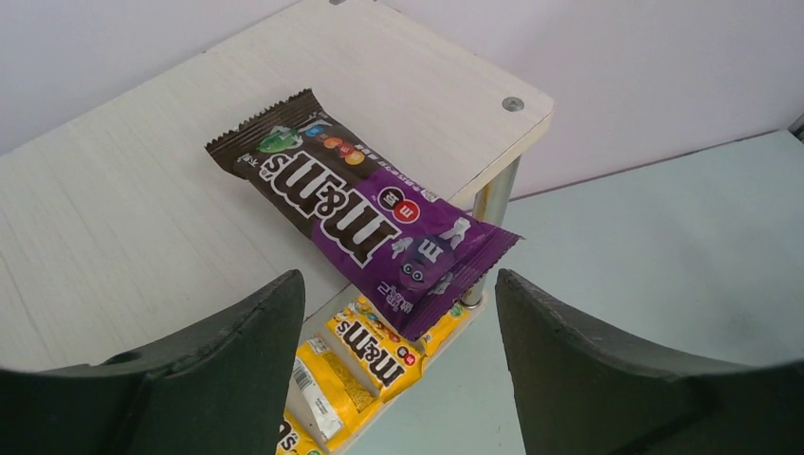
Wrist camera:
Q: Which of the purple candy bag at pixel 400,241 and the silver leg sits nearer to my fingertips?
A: That would be the purple candy bag.
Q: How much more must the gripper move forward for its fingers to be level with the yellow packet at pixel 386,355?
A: 0.083m from the fingertips.
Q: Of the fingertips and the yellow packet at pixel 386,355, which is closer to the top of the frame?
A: The fingertips are closer to the top edge than the yellow packet at pixel 386,355.
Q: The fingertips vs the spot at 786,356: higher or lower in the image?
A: The fingertips are higher in the image.
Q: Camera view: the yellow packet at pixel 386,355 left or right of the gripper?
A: Confirmed: left.
